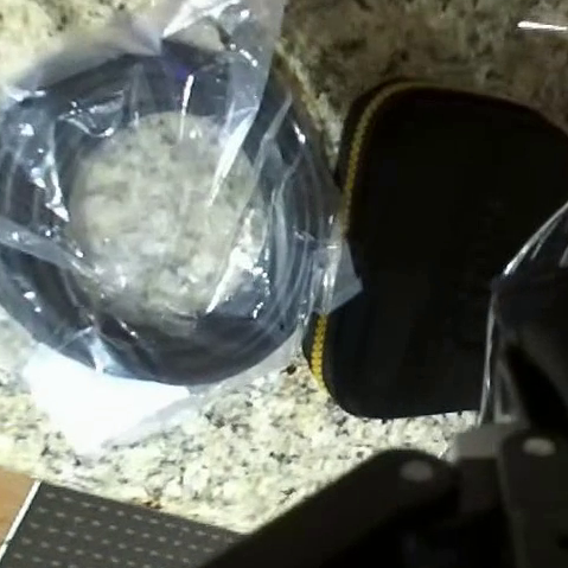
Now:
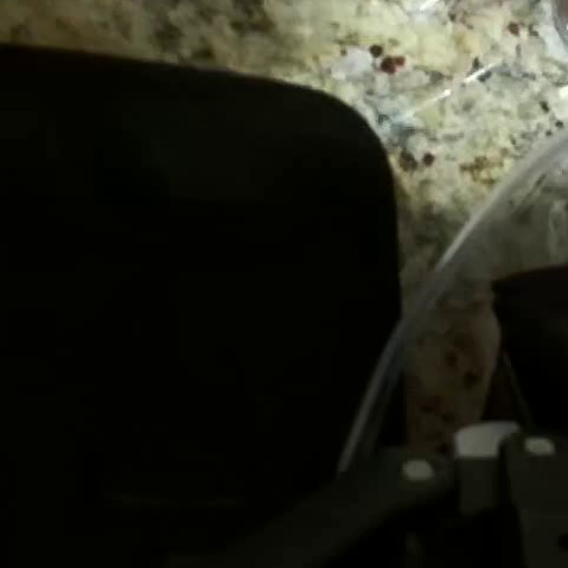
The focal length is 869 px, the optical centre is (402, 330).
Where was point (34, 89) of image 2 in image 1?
[448, 118]
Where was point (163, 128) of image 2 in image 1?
[491, 141]
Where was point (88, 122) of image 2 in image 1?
[465, 136]
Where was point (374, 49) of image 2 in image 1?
out of view
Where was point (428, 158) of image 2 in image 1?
out of view
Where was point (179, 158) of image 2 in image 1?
[495, 156]
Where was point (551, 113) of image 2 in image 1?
out of view
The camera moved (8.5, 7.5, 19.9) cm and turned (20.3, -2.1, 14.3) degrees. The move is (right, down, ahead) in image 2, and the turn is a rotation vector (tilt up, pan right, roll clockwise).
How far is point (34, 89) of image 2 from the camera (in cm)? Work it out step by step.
In image 1: (448, 118)
Lens distortion: small
Without the rotation = (448, 118) rotated by (-20.3, 2.1, -14.3) degrees = (464, 419)
Shift in x = 464 - 34 = 430 px
Pixels from centre = 464 - 402 = 62 px
Depth = (focal length * move right - pixels from centre * move ahead) / shift = (869 * 8.5 - 62 * 19.9) / 430 = (7386.5 - 1233.8) / 430 = 6152.7 / 430 = 14.3 cm
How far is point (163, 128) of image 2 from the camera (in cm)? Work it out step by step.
In image 1: (491, 141)
Lens distortion: small
Without the rotation = (491, 141) rotated by (-20.3, 2.1, -14.3) degrees = (511, 429)
Shift in x = 511 - 163 = 348 px
Pixels from centre = 511 - 402 = 109 px
Depth = (focal length * move right - pixels from centre * move ahead) / shift = (869 * 8.5 - 109 * 19.9) / 348 = (7386.5 - 2169.1) / 348 = 5217.4 / 348 = 15.0 cm
